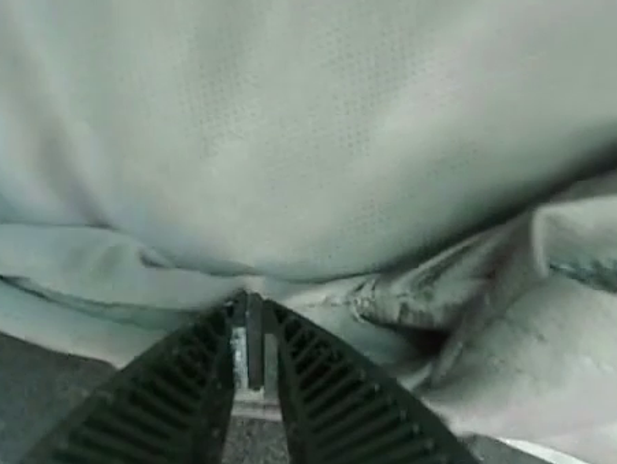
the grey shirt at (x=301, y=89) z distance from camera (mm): 123
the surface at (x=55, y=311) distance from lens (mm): 143
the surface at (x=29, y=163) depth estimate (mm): 133
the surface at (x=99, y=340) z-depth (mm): 142
